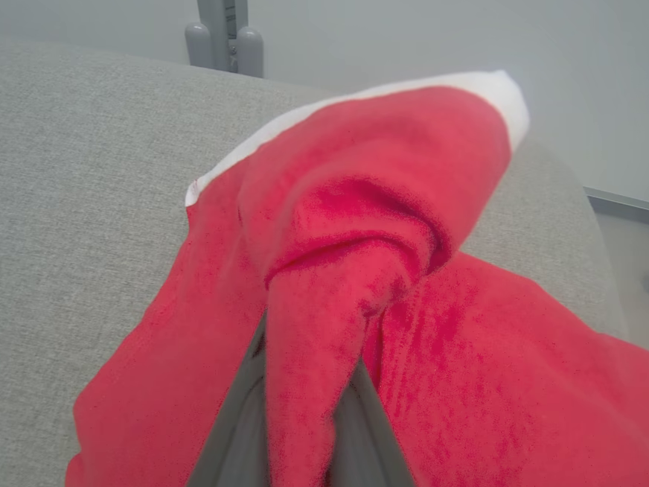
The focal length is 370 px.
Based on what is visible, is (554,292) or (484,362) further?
(554,292)

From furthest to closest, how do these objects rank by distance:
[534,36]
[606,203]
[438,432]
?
[606,203], [534,36], [438,432]

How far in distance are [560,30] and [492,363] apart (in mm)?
507

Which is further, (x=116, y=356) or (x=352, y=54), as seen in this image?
(x=352, y=54)

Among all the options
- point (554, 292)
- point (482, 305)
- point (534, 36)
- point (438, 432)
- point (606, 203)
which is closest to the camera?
point (438, 432)

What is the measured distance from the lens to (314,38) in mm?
546

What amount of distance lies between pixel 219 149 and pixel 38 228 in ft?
0.391

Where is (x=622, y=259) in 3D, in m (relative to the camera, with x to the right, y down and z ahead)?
(0.554, 0.031, 0.709)

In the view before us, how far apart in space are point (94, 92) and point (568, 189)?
0.374m

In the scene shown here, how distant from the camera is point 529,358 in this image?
176 mm

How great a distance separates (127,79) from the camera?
0.284 m

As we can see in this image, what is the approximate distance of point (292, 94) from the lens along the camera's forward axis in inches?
12.01

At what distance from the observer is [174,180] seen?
0.229 meters

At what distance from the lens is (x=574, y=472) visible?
0.149m

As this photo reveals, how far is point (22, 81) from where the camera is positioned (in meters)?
0.262

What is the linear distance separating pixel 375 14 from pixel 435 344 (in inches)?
19.08

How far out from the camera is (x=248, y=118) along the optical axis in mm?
275

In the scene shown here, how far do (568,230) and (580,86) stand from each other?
0.396 meters

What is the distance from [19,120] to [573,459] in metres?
0.369

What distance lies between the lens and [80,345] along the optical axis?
0.547 feet

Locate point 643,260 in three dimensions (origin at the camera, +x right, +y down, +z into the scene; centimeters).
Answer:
(59.9, 3.2, 71.6)

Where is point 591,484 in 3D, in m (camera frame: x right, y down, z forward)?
(0.110, 0.099, 0.148)

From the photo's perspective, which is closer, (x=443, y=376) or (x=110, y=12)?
(x=443, y=376)
